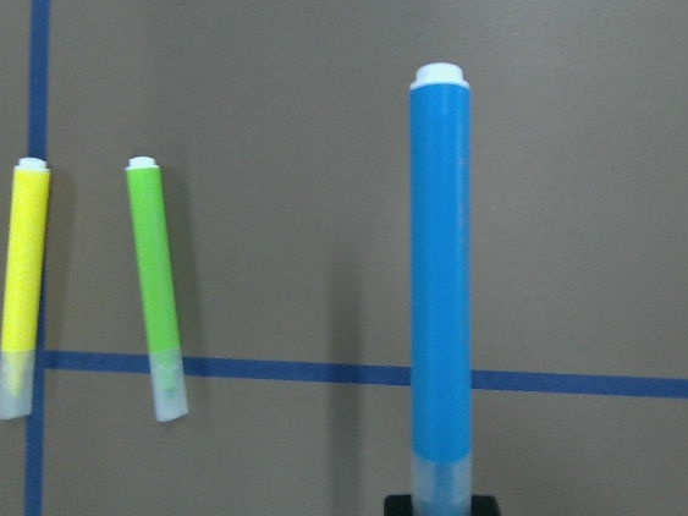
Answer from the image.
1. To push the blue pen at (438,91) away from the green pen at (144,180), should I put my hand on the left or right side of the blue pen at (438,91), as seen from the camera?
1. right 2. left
2
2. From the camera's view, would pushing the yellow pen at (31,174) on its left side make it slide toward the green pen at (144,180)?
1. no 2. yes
2
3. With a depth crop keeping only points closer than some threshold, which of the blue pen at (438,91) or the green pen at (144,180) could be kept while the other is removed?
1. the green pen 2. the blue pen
2
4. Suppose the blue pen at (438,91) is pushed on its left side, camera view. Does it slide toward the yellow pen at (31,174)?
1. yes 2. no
2
